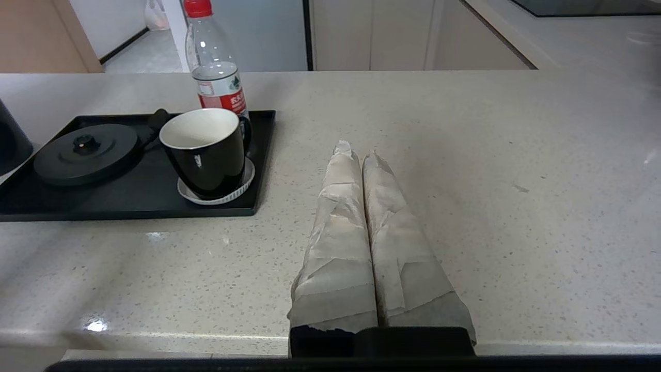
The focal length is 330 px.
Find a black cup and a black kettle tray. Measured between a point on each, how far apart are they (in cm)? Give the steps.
Black cup: at (217, 173), depth ≈ 39.8 cm
Black kettle tray: at (136, 195), depth ≈ 43.7 cm
Offset in the image plane ≈ 12.4 cm
Depth offset = 43.7 - 39.8 = 3.9 cm
Distance = sqrt(offset in the image plane^2 + depth offset^2) = sqrt(12.4^2 + 3.9^2) = 13.0 cm
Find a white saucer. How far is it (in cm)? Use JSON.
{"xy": [189, 195], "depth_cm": 42.8}
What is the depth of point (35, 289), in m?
0.34
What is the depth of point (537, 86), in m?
0.66
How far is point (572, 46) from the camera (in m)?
0.81
